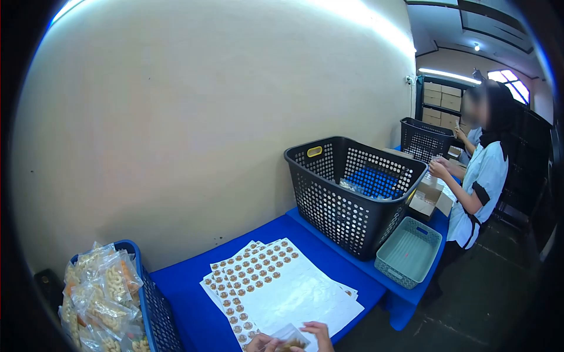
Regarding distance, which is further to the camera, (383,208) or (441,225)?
(441,225)

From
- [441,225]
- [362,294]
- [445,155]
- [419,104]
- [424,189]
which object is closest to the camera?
[362,294]

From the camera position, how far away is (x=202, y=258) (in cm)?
69.2

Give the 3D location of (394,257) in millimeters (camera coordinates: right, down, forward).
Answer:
(449, 363, 585)

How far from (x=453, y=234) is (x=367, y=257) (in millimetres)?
482

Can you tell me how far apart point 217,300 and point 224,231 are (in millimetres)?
337

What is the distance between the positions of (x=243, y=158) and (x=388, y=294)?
2.641 feet

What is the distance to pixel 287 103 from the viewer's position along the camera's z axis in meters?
0.747

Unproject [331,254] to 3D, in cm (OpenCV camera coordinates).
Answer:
(18.8, 35.3, 67.7)

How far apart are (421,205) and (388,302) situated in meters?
0.492

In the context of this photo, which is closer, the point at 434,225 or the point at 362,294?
the point at 362,294

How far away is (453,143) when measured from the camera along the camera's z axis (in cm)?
104.5

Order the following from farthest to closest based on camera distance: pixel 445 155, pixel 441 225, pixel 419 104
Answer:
pixel 419 104 → pixel 445 155 → pixel 441 225

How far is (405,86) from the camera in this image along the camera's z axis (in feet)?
4.821

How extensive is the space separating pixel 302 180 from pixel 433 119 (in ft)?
8.032

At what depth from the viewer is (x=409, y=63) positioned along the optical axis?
1.413 meters

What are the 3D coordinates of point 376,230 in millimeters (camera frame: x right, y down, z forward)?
(294, 196, 515)

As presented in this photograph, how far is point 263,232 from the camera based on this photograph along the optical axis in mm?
850

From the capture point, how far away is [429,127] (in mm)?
1348

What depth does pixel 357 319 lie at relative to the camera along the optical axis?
42.1cm

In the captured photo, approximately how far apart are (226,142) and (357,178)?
0.709 metres

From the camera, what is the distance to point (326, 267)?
2.087ft

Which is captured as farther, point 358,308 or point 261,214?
point 261,214
